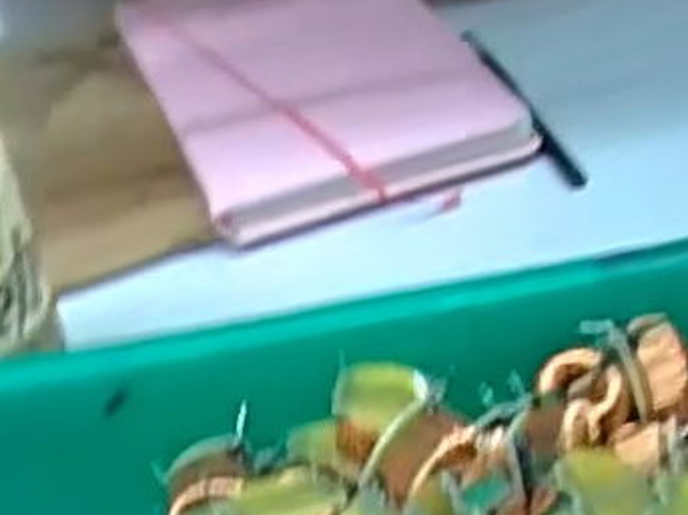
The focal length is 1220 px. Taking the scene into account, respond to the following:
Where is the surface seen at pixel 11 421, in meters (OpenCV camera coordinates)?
(-0.096, 0.047, 0.355)

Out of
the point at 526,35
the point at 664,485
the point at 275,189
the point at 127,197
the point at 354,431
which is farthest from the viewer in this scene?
the point at 526,35

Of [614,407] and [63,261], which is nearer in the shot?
[614,407]

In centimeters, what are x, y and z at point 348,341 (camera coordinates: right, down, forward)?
(0.1, 2.4, 35.2)

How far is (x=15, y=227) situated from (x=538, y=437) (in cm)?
16.5

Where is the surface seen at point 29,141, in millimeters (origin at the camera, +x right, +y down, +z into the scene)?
(-150, -56, 588)

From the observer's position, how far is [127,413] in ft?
1.163

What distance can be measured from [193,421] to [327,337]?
0.151ft

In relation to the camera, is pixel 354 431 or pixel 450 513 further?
pixel 354 431

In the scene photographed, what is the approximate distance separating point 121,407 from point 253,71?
0.839ft

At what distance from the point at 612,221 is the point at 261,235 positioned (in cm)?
14.5

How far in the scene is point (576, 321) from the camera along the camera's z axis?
0.356 m

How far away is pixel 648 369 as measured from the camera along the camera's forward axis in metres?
0.342

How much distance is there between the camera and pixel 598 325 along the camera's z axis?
354 millimetres

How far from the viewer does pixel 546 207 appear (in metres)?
0.508

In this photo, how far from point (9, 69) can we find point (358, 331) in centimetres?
35.1

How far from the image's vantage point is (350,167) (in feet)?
1.657

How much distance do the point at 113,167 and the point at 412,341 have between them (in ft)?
0.877

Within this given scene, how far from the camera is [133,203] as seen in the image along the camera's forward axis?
558 mm

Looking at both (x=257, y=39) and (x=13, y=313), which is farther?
(x=257, y=39)

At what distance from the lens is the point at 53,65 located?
0.646 metres

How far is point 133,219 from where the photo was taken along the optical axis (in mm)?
549

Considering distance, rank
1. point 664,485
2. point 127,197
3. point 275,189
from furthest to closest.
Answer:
point 127,197 → point 275,189 → point 664,485
